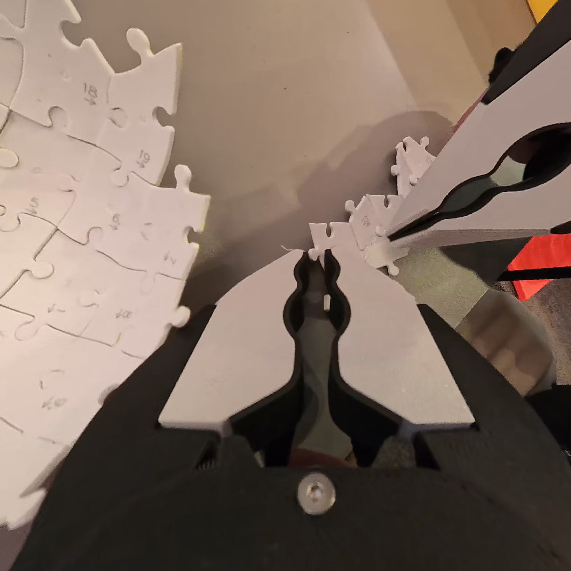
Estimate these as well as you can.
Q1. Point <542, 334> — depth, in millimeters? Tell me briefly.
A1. Measured from the camera, point <542, 334> is 219 millimeters away.

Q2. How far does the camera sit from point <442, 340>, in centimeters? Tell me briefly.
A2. In camera coordinates, point <442, 340> has a depth of 7.8 centimeters.

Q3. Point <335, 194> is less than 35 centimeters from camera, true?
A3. yes

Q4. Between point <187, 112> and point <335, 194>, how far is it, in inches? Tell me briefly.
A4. The real-world distance between point <335, 194> and point <187, 112> is approximately 3.0 inches.

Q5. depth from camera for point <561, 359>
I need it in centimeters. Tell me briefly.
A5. The camera sees point <561, 359> at a depth of 134.1 centimeters.

